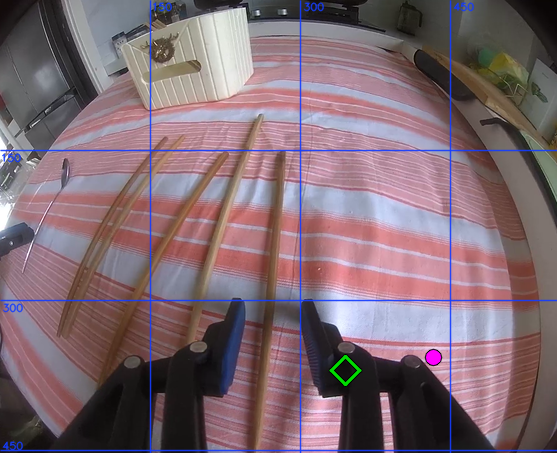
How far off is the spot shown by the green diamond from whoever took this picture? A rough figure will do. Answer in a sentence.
The camera's distance to the spot shown by the green diamond comes out to 0.07 metres.

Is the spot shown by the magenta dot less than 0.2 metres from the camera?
yep

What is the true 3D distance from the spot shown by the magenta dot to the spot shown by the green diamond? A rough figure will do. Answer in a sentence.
From the spot shown by the magenta dot to the spot shown by the green diamond it is 0.09 metres.

